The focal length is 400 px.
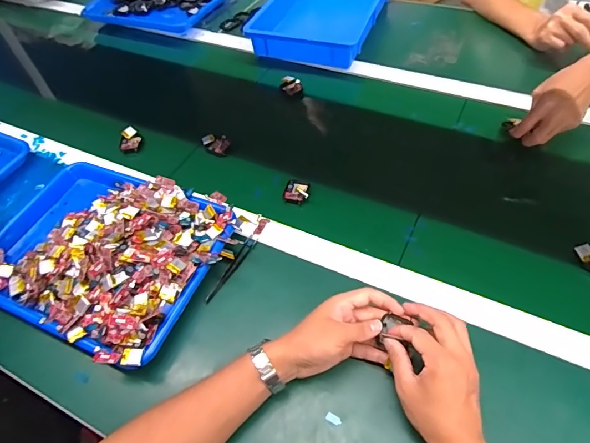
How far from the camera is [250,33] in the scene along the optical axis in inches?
32.19

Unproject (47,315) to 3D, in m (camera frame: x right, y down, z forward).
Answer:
(-0.307, 0.116, 0.511)

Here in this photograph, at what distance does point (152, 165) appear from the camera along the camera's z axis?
28.38 inches

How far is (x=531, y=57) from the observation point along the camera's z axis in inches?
31.44

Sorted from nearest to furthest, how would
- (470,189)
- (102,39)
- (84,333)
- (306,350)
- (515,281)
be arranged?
(306,350) → (84,333) → (515,281) → (470,189) → (102,39)

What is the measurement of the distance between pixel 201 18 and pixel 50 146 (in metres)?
0.456

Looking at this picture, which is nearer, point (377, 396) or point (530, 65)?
point (377, 396)

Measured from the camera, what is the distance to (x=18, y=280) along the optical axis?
1.860ft

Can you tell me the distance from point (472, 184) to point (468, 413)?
53.4 cm

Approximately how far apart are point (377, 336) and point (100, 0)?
1070 mm

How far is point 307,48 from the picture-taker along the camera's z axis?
792 mm

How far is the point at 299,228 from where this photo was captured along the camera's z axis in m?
0.615

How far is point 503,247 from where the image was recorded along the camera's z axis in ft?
1.836

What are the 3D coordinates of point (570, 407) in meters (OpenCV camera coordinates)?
(0.297, 0.200, 0.420)

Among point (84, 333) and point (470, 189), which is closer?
point (84, 333)

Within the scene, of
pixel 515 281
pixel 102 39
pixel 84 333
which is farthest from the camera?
pixel 102 39

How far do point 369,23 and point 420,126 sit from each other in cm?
25.5

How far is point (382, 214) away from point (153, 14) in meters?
0.791

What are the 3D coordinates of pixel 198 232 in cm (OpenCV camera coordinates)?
(-13.6, 1.6, 57.3)

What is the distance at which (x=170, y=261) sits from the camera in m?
0.516

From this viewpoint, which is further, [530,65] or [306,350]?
[530,65]

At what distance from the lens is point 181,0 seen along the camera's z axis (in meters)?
0.995

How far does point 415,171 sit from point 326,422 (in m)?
0.546
